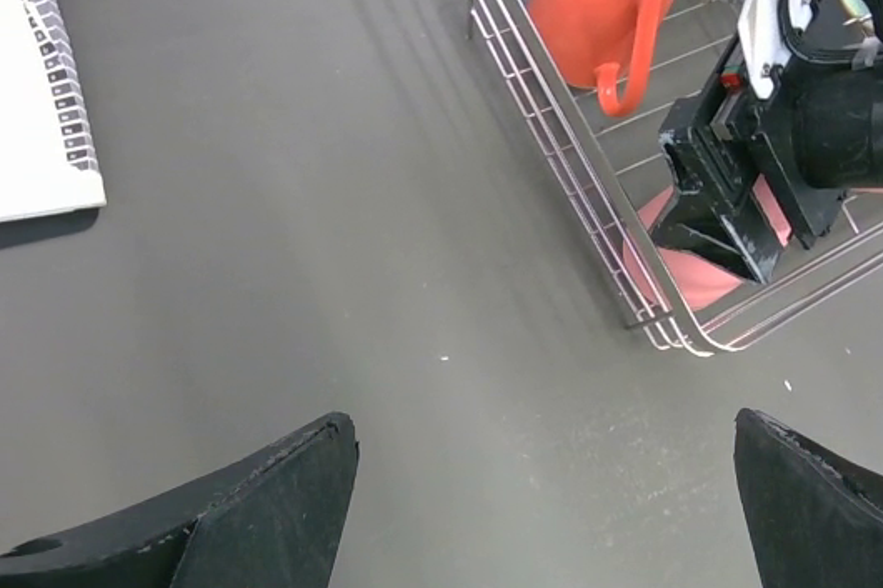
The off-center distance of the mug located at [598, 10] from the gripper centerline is 3.1 cm to the right.
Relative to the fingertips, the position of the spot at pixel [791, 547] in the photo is lower.
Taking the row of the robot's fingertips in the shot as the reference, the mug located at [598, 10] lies above it.
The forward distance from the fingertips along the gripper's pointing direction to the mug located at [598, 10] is 30.8 cm.
